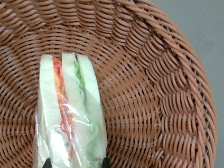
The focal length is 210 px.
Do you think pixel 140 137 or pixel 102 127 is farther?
pixel 140 137

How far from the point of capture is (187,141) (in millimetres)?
196

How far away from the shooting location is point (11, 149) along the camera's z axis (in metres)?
0.219

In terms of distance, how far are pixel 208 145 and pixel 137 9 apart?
0.432ft

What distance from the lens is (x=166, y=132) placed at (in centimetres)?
22.0

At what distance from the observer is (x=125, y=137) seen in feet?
0.744

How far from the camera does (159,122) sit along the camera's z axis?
228 millimetres

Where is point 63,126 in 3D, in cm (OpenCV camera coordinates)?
(-3.6, 3.1, 14.8)

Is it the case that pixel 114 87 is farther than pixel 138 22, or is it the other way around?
pixel 114 87

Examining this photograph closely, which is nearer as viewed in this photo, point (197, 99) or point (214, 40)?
point (197, 99)

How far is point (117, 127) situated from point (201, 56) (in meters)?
0.124

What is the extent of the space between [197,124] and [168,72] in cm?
5.4

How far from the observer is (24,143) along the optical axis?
0.220m

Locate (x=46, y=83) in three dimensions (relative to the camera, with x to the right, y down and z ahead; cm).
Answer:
(-5.6, 0.0, 16.9)

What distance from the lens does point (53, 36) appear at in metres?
0.222

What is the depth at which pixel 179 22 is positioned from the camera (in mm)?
242

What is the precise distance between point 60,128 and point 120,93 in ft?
0.307
